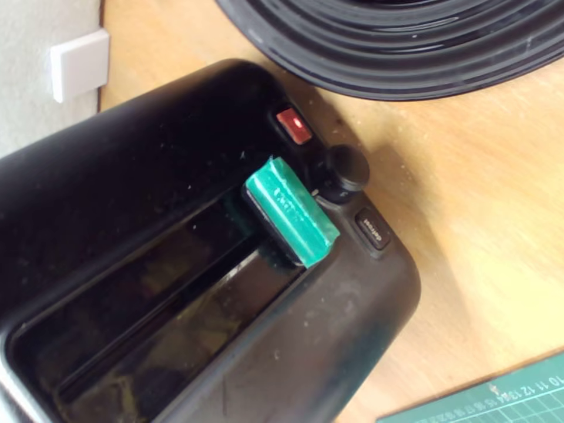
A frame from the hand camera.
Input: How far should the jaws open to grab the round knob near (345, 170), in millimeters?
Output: approximately 35 mm
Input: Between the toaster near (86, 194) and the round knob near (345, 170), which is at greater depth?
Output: the round knob
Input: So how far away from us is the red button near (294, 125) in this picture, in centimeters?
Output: approximately 29.0 cm
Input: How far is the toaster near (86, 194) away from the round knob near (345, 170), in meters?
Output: approximately 0.151 m
